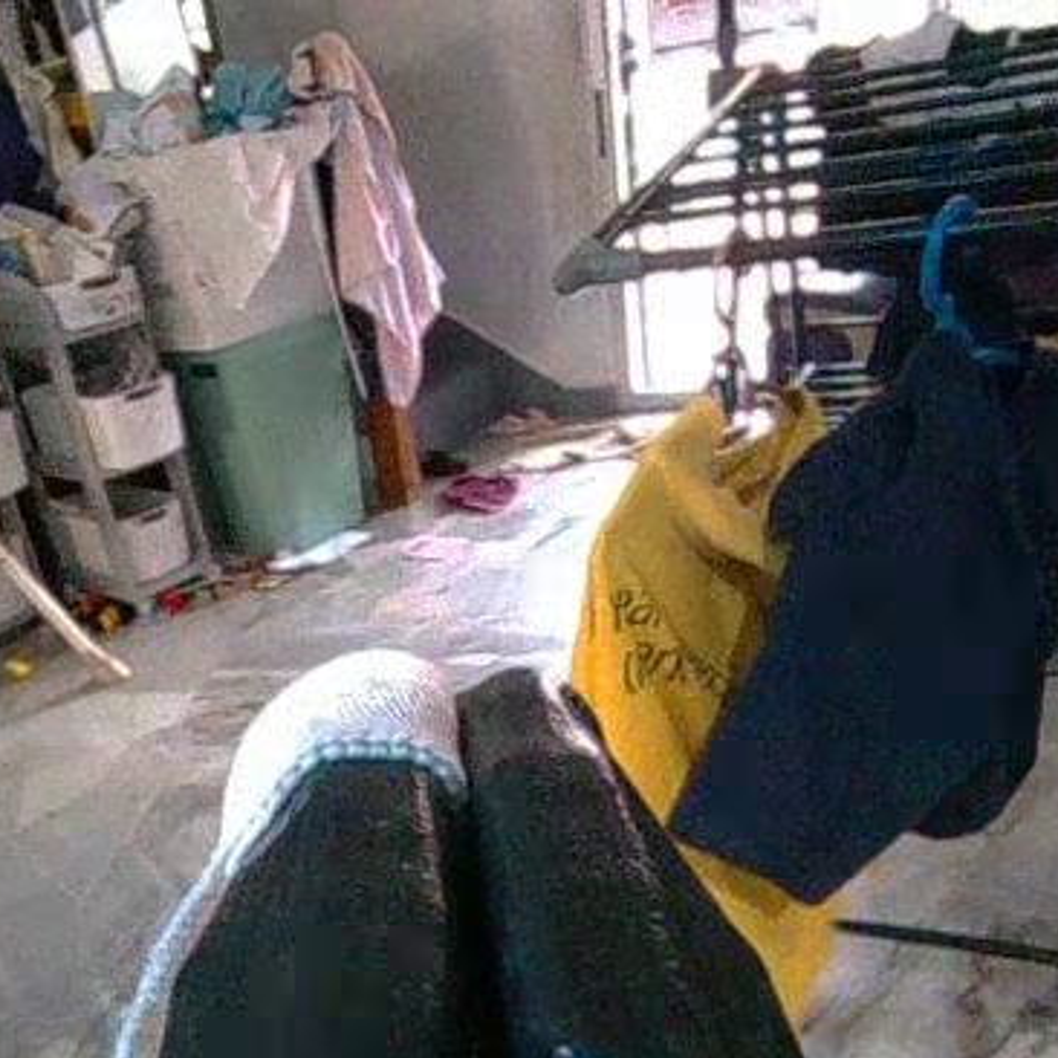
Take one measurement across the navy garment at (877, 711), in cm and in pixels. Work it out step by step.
True span ≈ 35.0 cm
Edge pixels: (816, 901), (990, 368)
Span in the image = √((990 - 816)² + (901 - 368)²) = 561 px
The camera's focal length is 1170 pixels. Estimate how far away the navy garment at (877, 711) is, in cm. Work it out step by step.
Depth = focal length × true span / span in the image = 1170 × 35.0 / 561 = 73.0 cm
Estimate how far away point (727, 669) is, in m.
0.76
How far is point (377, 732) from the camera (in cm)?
7.1
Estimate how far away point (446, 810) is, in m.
0.07
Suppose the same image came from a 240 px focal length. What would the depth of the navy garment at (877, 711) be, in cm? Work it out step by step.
Depth = focal length × true span / span in the image = 240 × 35.0 / 561 = 15.0 cm
